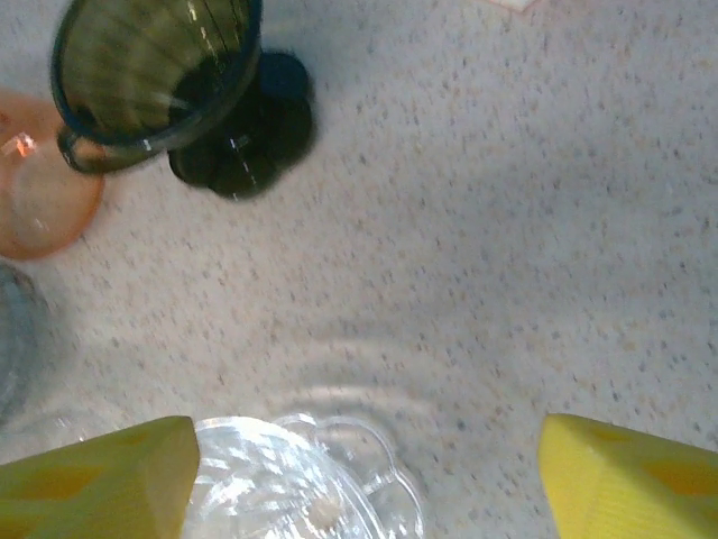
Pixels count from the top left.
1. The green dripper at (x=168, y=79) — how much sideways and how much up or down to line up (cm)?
Needs 10.6 centimetres to the left and 6.2 centimetres up to point at the green dripper at (x=168, y=79).
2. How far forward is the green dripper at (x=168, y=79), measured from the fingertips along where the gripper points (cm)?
18.8 centimetres forward.
